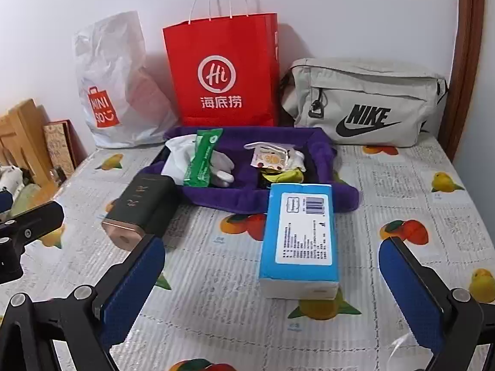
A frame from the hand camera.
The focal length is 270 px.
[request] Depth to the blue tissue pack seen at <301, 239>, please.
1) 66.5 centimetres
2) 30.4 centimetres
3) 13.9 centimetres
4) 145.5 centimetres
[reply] 2
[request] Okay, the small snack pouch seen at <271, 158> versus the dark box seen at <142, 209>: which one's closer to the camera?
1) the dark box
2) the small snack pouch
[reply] 1
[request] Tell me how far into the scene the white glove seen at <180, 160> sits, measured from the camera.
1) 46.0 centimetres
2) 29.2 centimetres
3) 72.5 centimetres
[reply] 1
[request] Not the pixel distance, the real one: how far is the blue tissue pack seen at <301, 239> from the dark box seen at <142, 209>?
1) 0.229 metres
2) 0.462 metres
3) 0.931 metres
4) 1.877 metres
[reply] 1
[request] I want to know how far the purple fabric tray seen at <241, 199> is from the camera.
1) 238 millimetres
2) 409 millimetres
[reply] 2
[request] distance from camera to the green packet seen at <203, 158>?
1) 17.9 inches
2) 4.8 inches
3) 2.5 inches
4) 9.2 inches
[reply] 1
